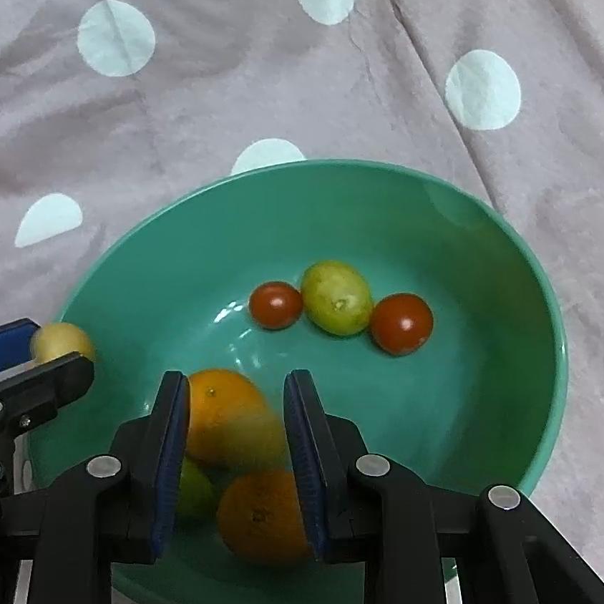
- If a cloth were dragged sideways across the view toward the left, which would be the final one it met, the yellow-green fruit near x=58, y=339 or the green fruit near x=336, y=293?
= the yellow-green fruit
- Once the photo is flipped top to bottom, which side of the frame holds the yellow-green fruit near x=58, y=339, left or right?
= left
